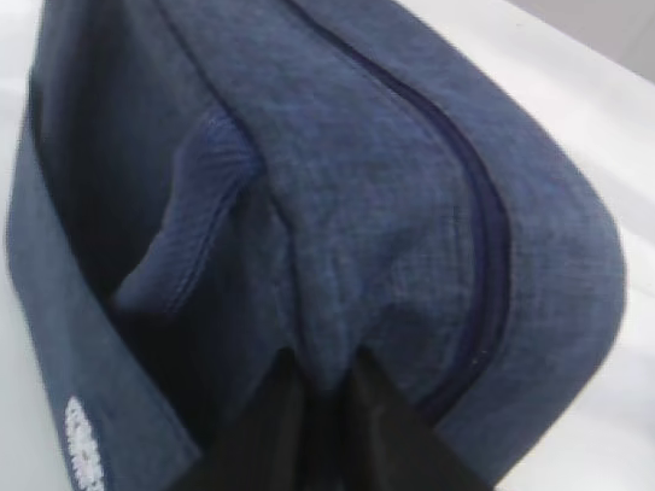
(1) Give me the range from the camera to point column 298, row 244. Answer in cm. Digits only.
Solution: 10.5
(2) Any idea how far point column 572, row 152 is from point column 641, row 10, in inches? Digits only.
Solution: 13.1
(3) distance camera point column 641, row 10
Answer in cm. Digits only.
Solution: 70.2
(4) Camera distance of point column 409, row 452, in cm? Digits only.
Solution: 8.1
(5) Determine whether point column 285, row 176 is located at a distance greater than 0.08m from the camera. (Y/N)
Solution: Y
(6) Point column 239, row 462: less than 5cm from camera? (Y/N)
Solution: N
